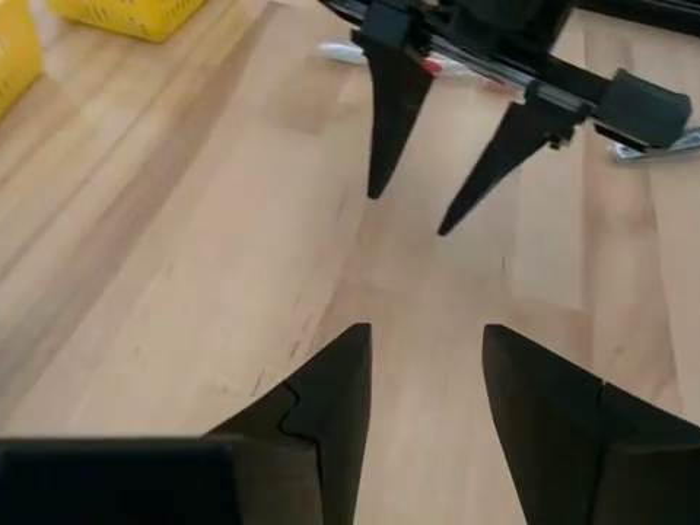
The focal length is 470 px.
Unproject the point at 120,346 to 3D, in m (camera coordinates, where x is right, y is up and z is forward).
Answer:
(-0.107, -0.039, 0.229)

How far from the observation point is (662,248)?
0.28m

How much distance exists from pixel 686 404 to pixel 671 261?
9.4 cm

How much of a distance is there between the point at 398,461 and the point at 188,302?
12.8 centimetres

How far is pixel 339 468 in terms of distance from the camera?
72mm

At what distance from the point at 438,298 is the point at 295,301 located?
76 millimetres

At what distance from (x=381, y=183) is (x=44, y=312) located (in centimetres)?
17.6

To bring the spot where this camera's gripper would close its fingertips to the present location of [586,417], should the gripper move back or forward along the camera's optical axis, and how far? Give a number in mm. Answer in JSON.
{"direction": "back", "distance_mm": 47}

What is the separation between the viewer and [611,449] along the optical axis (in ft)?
0.18

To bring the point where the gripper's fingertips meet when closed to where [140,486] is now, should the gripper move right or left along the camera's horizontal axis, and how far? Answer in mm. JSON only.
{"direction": "left", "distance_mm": 35}

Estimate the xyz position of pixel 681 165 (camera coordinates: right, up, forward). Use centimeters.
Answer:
(24.4, 7.2, 32.8)

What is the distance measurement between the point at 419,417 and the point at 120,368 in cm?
13.9

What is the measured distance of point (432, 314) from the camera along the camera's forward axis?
0.25 metres

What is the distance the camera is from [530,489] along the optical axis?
0.258ft

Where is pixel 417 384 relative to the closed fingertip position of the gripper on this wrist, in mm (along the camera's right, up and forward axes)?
(14, -39, 117)

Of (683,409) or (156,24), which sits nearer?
(683,409)

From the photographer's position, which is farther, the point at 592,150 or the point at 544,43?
the point at 592,150

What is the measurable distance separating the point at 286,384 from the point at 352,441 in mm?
16

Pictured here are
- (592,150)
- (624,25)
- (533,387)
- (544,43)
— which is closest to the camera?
(533,387)

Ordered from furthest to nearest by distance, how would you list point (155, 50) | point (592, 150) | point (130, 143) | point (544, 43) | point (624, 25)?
point (624, 25)
point (155, 50)
point (592, 150)
point (130, 143)
point (544, 43)

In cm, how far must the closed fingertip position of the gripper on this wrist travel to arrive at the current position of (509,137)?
13.3

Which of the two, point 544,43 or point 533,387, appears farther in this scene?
point 544,43

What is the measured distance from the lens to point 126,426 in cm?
20.9

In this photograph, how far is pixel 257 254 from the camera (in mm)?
263

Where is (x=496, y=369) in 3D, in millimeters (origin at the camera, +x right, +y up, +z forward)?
(29, -21, 92)

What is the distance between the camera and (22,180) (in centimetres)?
28.3

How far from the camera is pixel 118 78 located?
0.34 metres
